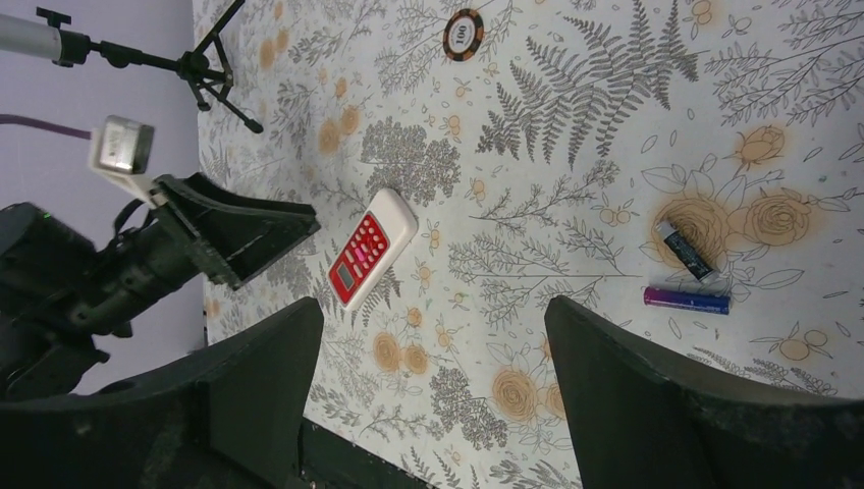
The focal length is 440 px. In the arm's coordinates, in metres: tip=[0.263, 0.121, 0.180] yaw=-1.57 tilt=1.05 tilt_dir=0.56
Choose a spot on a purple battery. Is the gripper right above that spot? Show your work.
Purple battery: at (673, 300)
Spot straight below the gripper: (625, 266)
Offset right in the image: about 0.030 m
Offset up in the image: about -0.017 m
Image right, in the arm's axes = (cos(yaw), sin(yaw)) = (cos(-1.57), sin(-1.57)) = (0.001, -1.000)
Image up, in the arm's axes = (-sin(yaw), cos(yaw)) = (1.000, 0.001)
Move = offset right * image right + offset up * image up = 0.030 * (0.001, -1.000) + (-0.017) * (1.000, 0.001) = (-0.017, -0.030) m
New position = tip + move = (0.263, 0.121) + (-0.017, -0.030) = (0.246, 0.091) m
Length of the move = sqrt((-0.017)^2 + (-0.030)^2) = 0.034 m
Lined up (within 0.02 m)? 0.034 >= 0.02, so no
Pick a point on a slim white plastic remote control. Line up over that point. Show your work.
Slim white plastic remote control: at (385, 231)
Spot straight below the gripper: (625, 266)
Offset right in the image: about -0.208 m
Offset up in the image: about 0.022 m
Image right, in the arm's axes = (cos(yaw), sin(yaw)) = (cos(-1.57), sin(-1.57)) = (0.001, -1.000)
Image up, in the arm's axes = (-sin(yaw), cos(yaw)) = (1.000, 0.001)
Move = offset right * image right + offset up * image up = -0.208 * (0.001, -1.000) + 0.022 * (1.000, 0.001) = (0.022, 0.208) m
New position = tip + move = (0.263, 0.121) + (0.022, 0.208) = (0.285, 0.329) m
Length of the move = sqrt(0.022^2 + 0.208^2) = 0.209 m
Lined up before moving (within 0.02 m)? 0.209 >= 0.02, so no
